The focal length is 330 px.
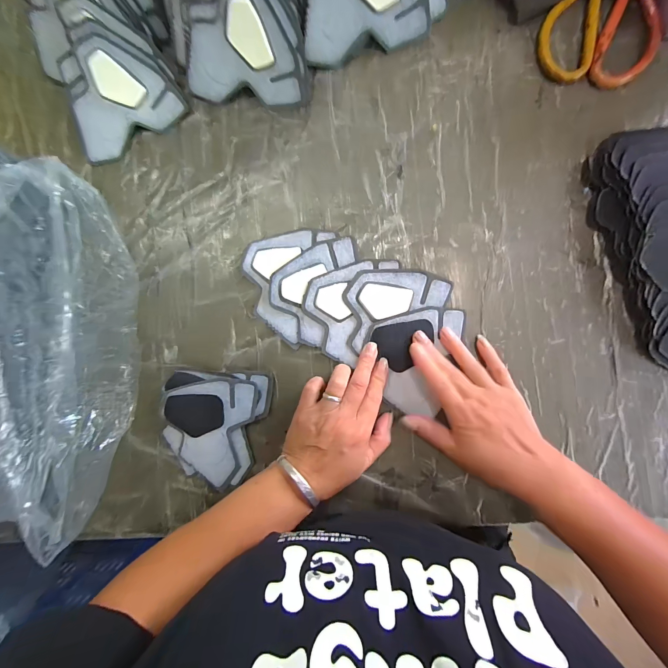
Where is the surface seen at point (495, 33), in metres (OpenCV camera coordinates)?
(0.162, -0.302, 0.336)

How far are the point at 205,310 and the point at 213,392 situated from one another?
9.7cm

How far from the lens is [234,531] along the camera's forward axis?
293 millimetres

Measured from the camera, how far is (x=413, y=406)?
1.169ft

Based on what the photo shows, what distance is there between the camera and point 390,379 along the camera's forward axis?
14.22 inches

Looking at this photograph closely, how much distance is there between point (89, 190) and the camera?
350 mm

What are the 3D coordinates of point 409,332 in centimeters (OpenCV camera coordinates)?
(7.9, -0.1, 35.1)

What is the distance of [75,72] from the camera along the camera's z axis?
1.174 ft

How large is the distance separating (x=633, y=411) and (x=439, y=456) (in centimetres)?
19.7

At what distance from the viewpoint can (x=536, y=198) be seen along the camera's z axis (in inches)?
13.44

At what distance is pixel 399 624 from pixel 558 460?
0.634 feet

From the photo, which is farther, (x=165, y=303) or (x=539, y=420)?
(x=165, y=303)

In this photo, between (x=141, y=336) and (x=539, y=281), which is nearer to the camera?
(x=539, y=281)

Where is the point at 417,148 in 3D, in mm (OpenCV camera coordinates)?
(88, -196, 352)

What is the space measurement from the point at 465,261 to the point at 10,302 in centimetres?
43.3

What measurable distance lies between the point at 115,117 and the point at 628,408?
0.63 metres

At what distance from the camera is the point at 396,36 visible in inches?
13.42

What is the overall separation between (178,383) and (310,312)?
0.16 metres

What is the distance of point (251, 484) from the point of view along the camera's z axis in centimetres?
31.3

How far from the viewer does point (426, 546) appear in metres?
0.25
